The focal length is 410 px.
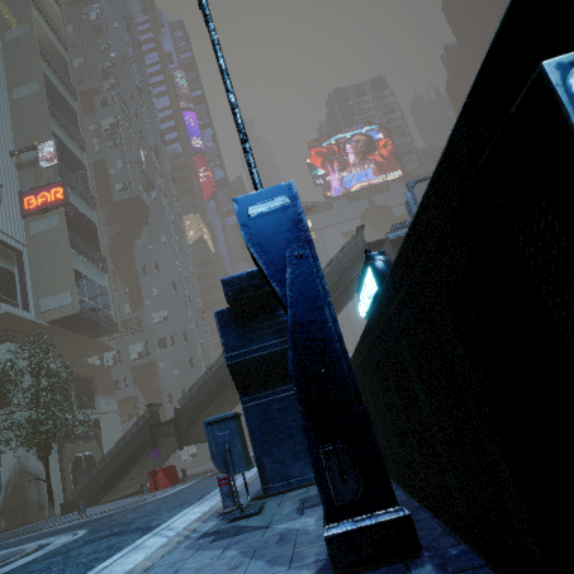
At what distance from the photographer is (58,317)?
26528 mm

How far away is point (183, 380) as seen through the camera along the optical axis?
4186 cm

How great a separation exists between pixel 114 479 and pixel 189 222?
65052 millimetres

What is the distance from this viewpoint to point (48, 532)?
39.0ft

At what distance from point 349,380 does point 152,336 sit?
144 feet

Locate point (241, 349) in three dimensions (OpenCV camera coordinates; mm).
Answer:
(-837, 1154, 7210)

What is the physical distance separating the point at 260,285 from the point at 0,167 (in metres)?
30.1

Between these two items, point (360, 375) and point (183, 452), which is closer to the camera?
point (360, 375)

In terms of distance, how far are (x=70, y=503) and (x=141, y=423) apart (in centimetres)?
517

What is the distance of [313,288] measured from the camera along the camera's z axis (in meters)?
3.26

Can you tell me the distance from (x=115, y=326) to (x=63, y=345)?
4.15m

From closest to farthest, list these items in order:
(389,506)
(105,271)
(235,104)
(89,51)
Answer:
(389,506)
(235,104)
(105,271)
(89,51)

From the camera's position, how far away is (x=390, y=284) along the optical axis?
335cm

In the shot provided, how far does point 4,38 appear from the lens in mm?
34843

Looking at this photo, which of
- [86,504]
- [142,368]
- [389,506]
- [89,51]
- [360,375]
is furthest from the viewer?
[89,51]

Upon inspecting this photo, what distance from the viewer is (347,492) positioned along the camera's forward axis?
8.97 ft

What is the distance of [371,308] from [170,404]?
134ft

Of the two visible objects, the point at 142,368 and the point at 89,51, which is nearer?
the point at 142,368

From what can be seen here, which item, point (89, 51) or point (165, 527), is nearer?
point (165, 527)

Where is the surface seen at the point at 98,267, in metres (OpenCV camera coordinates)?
(-15.24, -1.36, 32.50)

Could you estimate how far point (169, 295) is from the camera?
1776 inches

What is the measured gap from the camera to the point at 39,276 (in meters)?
27.6

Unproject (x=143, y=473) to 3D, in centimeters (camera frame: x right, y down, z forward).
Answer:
(-824, 1074, 2200)
